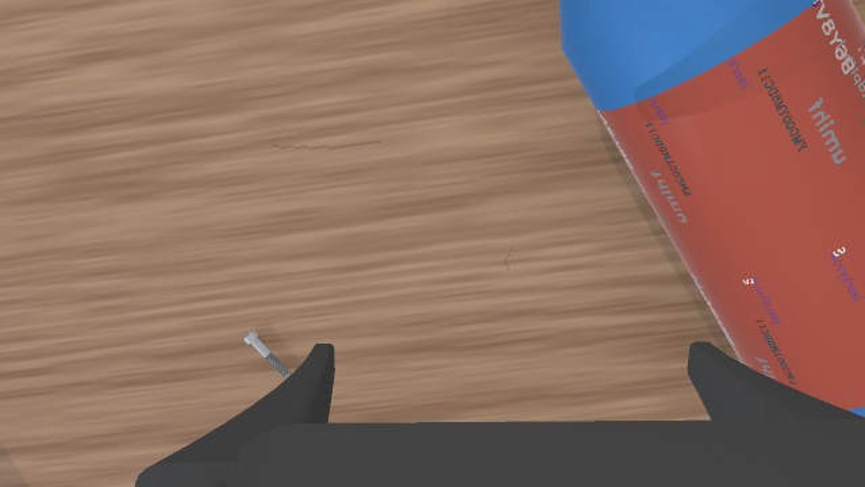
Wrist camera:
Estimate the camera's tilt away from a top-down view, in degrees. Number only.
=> 16
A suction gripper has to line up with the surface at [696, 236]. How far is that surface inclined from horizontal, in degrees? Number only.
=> 59
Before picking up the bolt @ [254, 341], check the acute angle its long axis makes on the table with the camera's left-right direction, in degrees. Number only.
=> 49
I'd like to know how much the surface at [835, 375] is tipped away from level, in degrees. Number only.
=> 30
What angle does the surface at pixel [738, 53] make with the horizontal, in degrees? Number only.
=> 5
